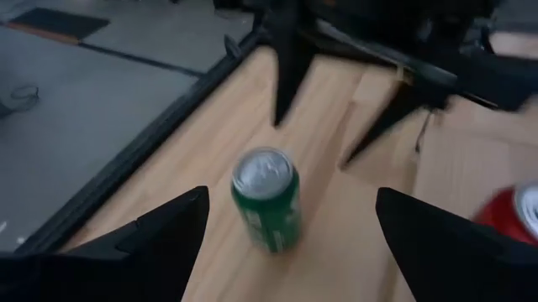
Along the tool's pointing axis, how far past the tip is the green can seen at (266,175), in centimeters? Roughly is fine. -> 12
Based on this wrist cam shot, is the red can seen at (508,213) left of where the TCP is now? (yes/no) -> No.
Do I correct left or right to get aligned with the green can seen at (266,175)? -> left
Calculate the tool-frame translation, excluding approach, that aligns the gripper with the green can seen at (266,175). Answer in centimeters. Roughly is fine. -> left by 1, down by 5
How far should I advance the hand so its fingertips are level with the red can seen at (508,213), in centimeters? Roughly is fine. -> 4
